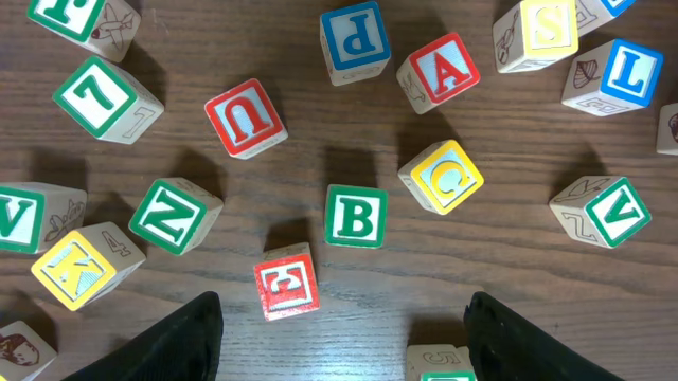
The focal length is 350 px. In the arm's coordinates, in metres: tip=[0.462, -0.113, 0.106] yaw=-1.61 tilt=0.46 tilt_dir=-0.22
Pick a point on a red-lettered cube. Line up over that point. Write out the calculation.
Red-lettered cube: pixel (286, 284)
Going straight down, the gripper lands at: (323, 246)
Offset right in the image ≈ -0.019 m
Offset up in the image ≈ -0.015 m
Image right, in the arm's axes = (cos(yaw), sin(yaw)) = (cos(-1.61), sin(-1.61)) = (-0.039, -0.999)
Image up, in the arm's axes = (-sin(yaw), cos(yaw)) = (0.999, -0.039)
Move = offset right * image right + offset up * image up = -0.019 * (-0.039, -0.999) + (-0.015) * (0.999, -0.039) = (-0.014, 0.020) m
New position = tip + move = (0.462, -0.113) + (-0.014, 0.020) = (0.448, -0.093) m
Distance to move = sqrt((-0.014)^2 + 0.020^2) = 0.024 m
Lined up before the move (within 0.02 m)? 0.024 >= 0.02, so no
